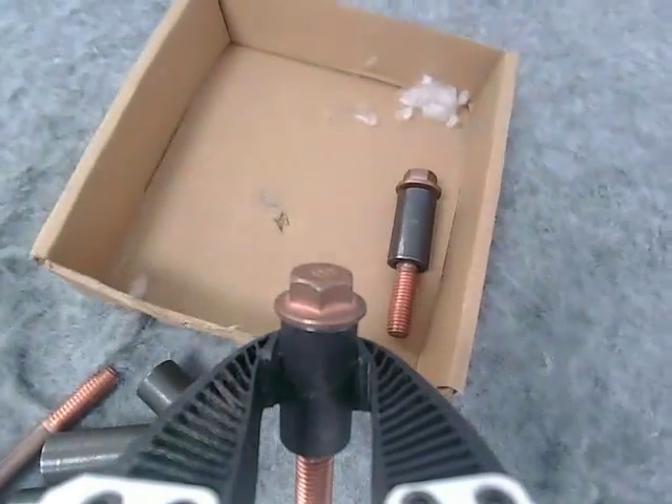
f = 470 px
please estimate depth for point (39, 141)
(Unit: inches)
9.1 inches
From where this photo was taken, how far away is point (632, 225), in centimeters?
22.6 centimeters
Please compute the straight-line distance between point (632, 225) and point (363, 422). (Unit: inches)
6.2 inches
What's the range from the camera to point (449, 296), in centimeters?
18.5 centimeters
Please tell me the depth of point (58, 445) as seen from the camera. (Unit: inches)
6.5 inches
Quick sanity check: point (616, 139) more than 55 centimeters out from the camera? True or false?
false
